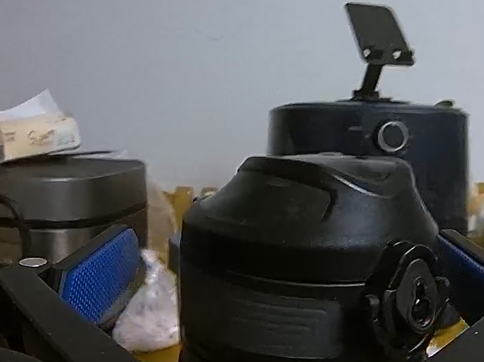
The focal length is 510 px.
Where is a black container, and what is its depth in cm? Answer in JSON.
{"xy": [306, 265], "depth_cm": 9.7}
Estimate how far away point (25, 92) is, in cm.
95.0
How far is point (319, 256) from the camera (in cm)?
9.7
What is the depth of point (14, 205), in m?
0.380
